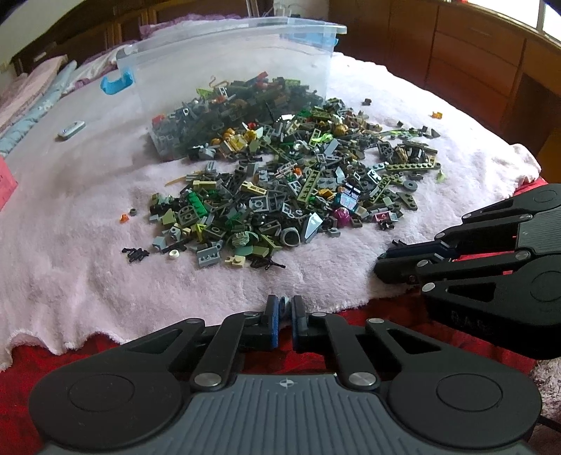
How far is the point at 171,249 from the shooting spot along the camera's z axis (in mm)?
197

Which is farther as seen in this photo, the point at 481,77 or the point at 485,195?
the point at 481,77

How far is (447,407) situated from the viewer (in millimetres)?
42

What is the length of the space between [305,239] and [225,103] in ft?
0.633

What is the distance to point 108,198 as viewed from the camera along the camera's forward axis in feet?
0.789

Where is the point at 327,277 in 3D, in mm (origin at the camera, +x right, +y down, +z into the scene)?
(28, 26, 181)

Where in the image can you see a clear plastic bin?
(224, 70)

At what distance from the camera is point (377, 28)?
121.1cm

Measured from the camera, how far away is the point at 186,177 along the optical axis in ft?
0.831

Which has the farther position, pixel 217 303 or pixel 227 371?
pixel 217 303

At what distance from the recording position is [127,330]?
150 millimetres

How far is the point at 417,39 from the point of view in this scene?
39.45 inches

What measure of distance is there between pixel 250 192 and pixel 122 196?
0.481 feet

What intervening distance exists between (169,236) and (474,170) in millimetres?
355

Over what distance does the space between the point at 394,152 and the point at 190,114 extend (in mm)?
234

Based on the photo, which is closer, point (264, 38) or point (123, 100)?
point (264, 38)

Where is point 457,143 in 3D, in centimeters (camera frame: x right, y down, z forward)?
(25.1, -14.2, 30.7)

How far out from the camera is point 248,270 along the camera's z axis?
0.186 metres

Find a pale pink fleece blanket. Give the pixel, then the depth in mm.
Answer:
[87, 280], 176 mm
